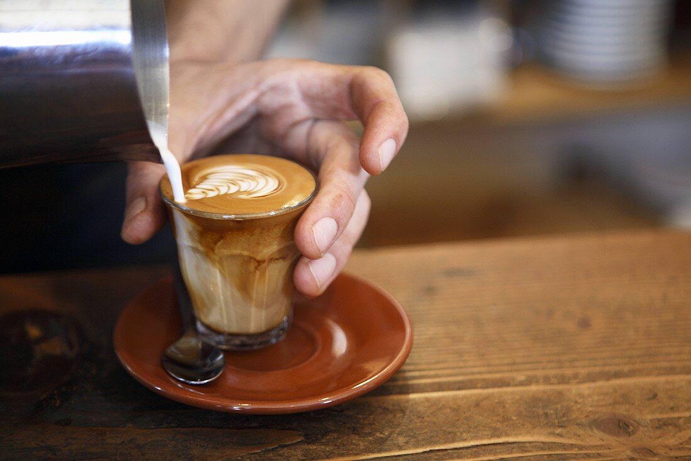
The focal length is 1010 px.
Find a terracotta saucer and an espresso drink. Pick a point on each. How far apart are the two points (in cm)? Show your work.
Terracotta saucer: pixel (288, 367), depth ≈ 49.2 cm
Espresso drink: pixel (239, 242), depth ≈ 47.9 cm
Offset across the image ≈ 6.5 cm
Depth offset = 49.2 - 47.9 = 1.3 cm
Total distance = sqrt(offset across the image^2 + depth offset^2) = sqrt(6.5^2 + 1.3^2) = 6.6 cm
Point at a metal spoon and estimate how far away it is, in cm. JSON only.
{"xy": [191, 346], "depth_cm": 48.9}
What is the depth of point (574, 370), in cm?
50.2
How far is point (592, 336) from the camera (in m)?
0.530
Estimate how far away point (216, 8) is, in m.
0.695
